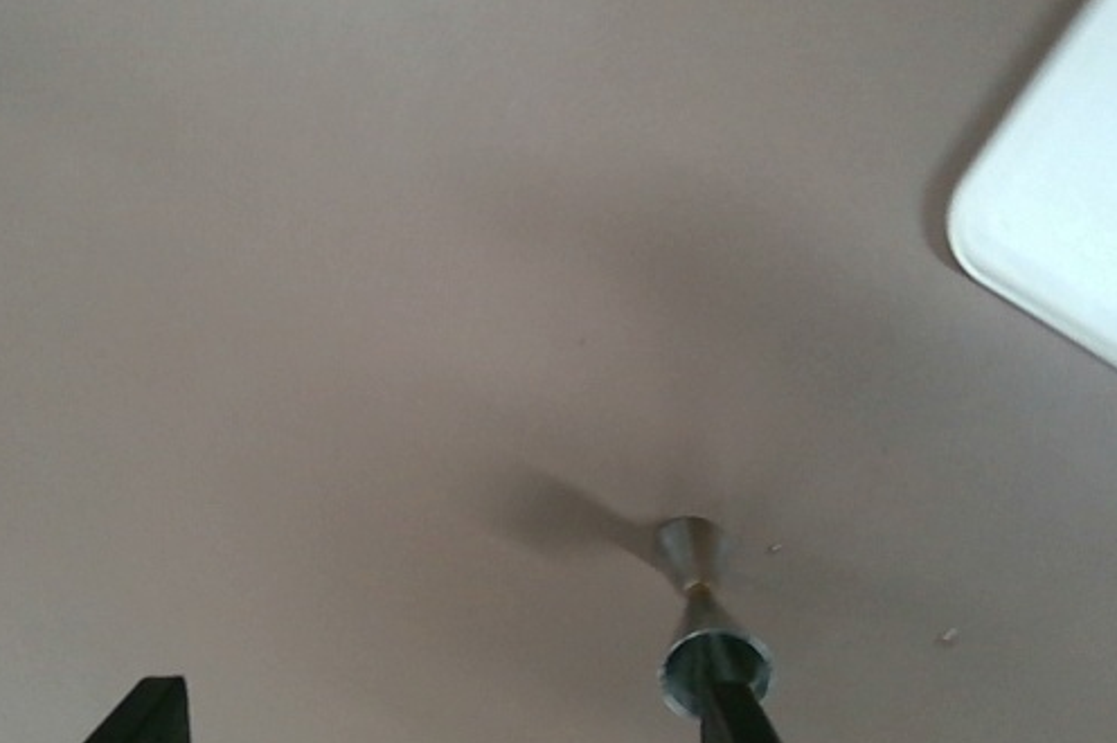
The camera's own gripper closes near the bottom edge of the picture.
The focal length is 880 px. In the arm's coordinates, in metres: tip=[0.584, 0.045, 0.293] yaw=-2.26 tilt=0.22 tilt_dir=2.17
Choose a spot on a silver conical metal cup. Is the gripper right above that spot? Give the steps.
Silver conical metal cup: at (710, 649)
Spot straight below the gripper: (515, 348)
Gap right in the image ≈ 0.086 m
Gap up in the image ≈ -0.105 m
Image right, in the arm's axes = (cos(yaw), sin(yaw)) = (cos(-2.26), sin(-2.26)) = (-0.636, -0.772)
Image up, in the arm's axes = (-sin(yaw), cos(yaw)) = (0.772, -0.636)
Move = gap right · image right + gap up · image up = 0.086 · (-0.636, -0.772) + (-0.105) · (0.772, -0.636) = (-0.136, 0.000) m
Goal = tip + move = (0.584, 0.045) + (-0.136, 0.000) = (0.448, 0.045) m
Length of the move = √((-0.136)² + 0.000²) = 0.136 m
Lined up (within 0.02 m)? 0.136 ≥ 0.02, so no
